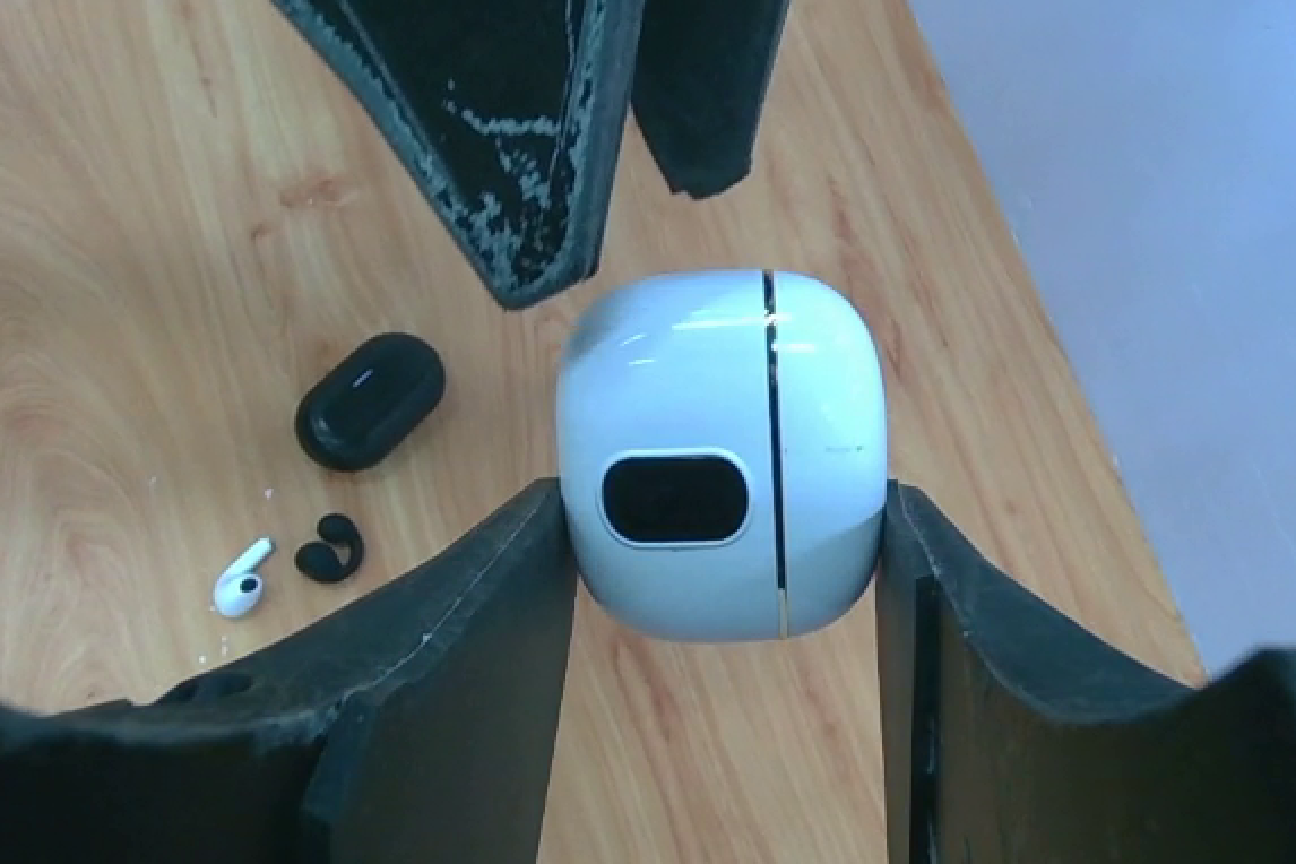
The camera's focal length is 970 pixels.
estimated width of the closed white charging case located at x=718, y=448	4 centimeters.
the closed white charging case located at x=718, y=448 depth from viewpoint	12 centimeters.
